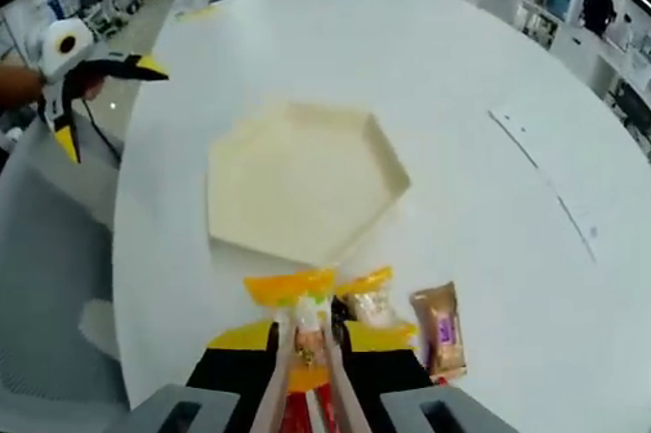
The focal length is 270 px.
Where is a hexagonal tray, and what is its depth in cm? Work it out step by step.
Position in the image: (302, 179)
Edges: (208, 167), (399, 197)
Span in the image = √((399 - 208)² + (197 - 167)²) = 193 px
Real span ≈ 20.8 cm
Distance from the camera = focal length × real span / span in the image = 270 × 20.8 / 193 = 29.1 cm
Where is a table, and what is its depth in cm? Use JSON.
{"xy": [522, 61], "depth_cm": 48.0}
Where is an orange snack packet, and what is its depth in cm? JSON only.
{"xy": [291, 286], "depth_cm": 14.5}
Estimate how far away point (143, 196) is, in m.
0.313
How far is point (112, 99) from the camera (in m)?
2.100
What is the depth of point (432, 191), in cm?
28.7
